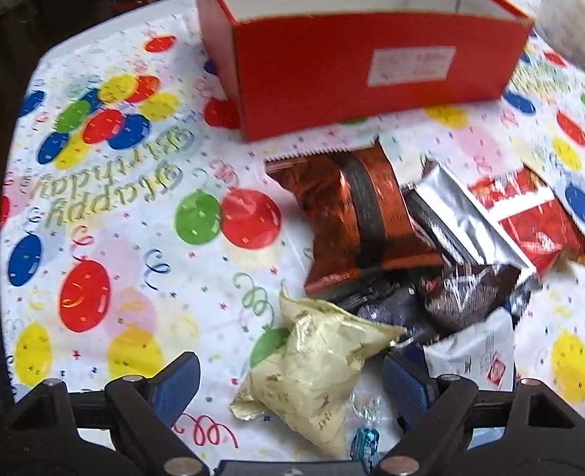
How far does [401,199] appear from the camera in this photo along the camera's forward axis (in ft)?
0.678

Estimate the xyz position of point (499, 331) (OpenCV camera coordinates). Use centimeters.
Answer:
(10.9, 4.7, 16.8)

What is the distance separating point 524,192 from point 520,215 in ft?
0.071

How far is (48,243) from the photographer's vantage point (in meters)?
0.243

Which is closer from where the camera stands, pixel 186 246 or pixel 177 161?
pixel 186 246

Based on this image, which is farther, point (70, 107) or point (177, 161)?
point (70, 107)

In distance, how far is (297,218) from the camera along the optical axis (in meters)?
0.251

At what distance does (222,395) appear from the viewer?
0.622ft

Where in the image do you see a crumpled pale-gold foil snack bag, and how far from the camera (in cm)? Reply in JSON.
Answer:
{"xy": [315, 376], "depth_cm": 15.3}

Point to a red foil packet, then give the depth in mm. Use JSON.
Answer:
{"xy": [537, 227], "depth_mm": 215}

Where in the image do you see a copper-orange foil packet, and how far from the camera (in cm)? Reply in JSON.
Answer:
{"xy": [359, 218], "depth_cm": 19.5}

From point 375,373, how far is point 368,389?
0.033 feet

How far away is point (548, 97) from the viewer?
0.351 metres

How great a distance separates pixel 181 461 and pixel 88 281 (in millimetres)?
206

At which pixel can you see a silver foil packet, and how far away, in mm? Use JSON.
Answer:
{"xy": [458, 218], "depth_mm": 219}

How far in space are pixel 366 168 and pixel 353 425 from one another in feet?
0.475

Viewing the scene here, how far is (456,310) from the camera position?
175 millimetres

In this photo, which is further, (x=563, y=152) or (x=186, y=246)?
(x=563, y=152)

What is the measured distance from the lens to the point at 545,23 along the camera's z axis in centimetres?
43.6

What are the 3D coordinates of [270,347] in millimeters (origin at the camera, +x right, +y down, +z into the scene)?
(-13, 62, 204)

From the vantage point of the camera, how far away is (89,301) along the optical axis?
0.218m
